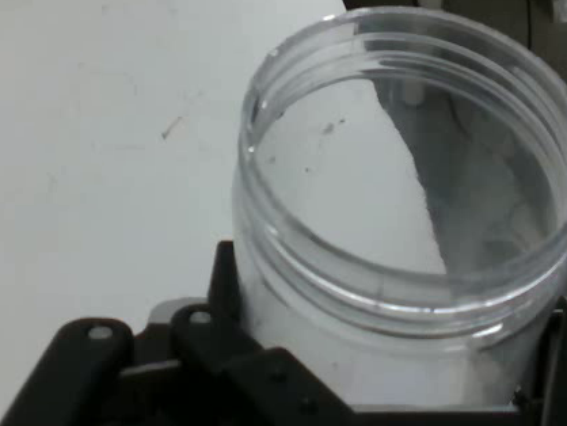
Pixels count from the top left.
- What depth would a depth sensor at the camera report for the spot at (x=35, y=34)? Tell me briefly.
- Maybe 58.8cm.
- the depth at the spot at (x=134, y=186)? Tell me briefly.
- Approximately 49.6cm.
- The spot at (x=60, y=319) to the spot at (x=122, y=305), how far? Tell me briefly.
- About 3.4cm, straight-line.
